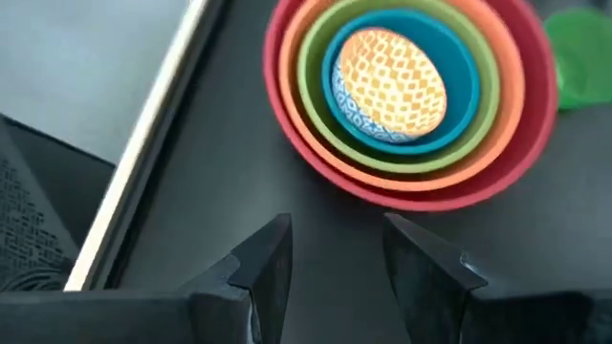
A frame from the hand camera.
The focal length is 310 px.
Tell me the gap between the fingertips and the dotted yellow bowl at pixel (389, 80). Round it. Tell me briefly.
The dotted yellow bowl at pixel (389, 80) is 21 cm away.

